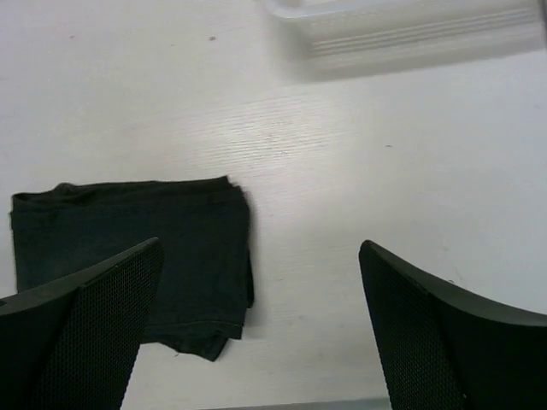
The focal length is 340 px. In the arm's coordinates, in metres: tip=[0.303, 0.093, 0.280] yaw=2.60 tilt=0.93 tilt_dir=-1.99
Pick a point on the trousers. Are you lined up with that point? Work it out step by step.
Trousers: at (192, 256)
Where the gripper would land if it went straight down: (305, 231)
Offset right in the image ≈ -0.131 m
Offset up in the image ≈ -0.031 m
Image right, in the arm's axes = (cos(yaw), sin(yaw)) = (cos(2.60), sin(2.60)) = (-0.857, 0.516)
Image up, in the arm's axes = (-sin(yaw), cos(yaw)) = (-0.516, -0.857)
Move = offset right × image right + offset up × image up = -0.131 × (-0.857, 0.516) + (-0.031) × (-0.516, -0.857) = (0.128, -0.041) m
Goal = tip + move = (0.303, 0.093) + (0.128, -0.041) = (0.431, 0.052) m
Length of the move = √(0.128² + (-0.041)²) = 0.134 m
Lined up (within 0.02 m)? 0.134 ≥ 0.02, so no
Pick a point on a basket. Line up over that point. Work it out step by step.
Basket: at (410, 26)
Where the gripper would land if it went straight down: (305, 231)
Offset right in the image ≈ 0.126 m
Offset up in the image ≈ 0.248 m
Image right, in the arm's axes = (cos(yaw), sin(yaw)) = (cos(2.60), sin(2.60)) = (-0.857, 0.516)
Image up, in the arm's axes = (-sin(yaw), cos(yaw)) = (-0.516, -0.857)
Move = offset right × image right + offset up × image up = 0.126 × (-0.857, 0.516) + 0.248 × (-0.516, -0.857) = (-0.236, -0.148) m
Goal = tip + move = (0.303, 0.093) + (-0.236, -0.148) = (0.067, -0.055) m
Length of the move = √((-0.236)² + (-0.148)²) = 0.279 m
Lined up to begin with (within 0.02 m)? 0.279 ≥ 0.02, so no
